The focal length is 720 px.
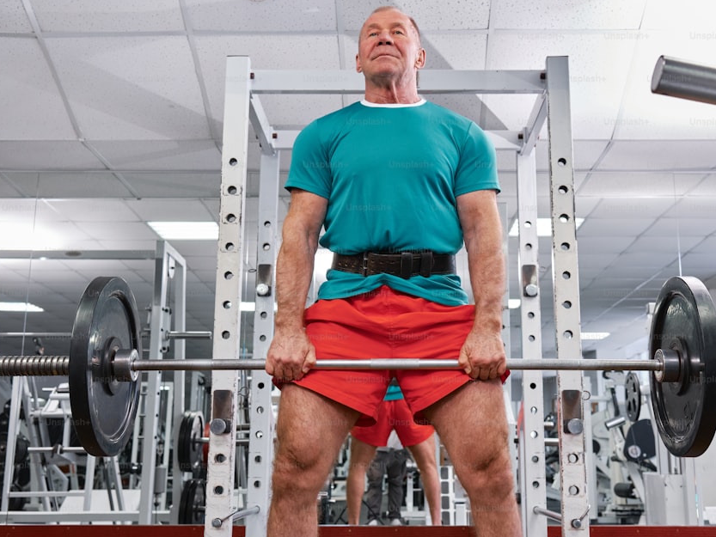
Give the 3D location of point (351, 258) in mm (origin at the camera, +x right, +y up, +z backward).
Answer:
(-16, 25, -1717)

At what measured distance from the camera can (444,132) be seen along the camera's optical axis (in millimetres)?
1758

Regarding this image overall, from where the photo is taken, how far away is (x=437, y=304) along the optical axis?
5.47ft

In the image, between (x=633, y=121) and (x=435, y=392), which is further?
(x=633, y=121)

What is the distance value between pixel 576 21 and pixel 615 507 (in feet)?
18.5

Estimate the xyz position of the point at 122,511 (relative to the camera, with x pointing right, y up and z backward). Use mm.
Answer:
(-1364, -1410, -4227)

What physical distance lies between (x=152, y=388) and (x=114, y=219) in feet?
7.46

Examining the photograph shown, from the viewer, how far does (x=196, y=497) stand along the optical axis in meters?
4.71

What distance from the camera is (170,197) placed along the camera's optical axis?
17.7 ft

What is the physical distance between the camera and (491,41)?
3410 millimetres

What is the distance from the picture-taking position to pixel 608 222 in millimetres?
5867

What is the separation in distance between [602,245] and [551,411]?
460 cm

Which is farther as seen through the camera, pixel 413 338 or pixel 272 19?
pixel 272 19

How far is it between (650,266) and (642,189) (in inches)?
70.2

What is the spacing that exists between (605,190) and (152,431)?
3458 millimetres

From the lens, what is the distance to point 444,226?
5.60 feet

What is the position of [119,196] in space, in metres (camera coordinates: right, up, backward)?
(-1.78, 0.54, -5.44)

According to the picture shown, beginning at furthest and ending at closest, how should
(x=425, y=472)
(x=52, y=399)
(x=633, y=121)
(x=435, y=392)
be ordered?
(x=52, y=399), (x=633, y=121), (x=425, y=472), (x=435, y=392)

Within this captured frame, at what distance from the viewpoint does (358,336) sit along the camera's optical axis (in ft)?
5.32

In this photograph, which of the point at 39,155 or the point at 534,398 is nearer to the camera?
the point at 534,398

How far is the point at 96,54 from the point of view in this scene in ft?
11.7

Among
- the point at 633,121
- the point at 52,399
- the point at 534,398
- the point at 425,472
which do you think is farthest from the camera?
the point at 52,399

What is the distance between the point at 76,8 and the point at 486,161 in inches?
92.8
